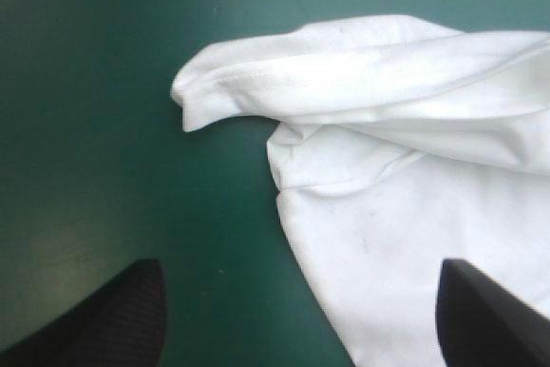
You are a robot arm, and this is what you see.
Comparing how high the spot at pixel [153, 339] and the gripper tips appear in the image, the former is lower.
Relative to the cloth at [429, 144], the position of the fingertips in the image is lower.
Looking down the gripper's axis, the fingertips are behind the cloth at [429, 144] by 127 mm.
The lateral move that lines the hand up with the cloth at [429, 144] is 66 mm to the right.
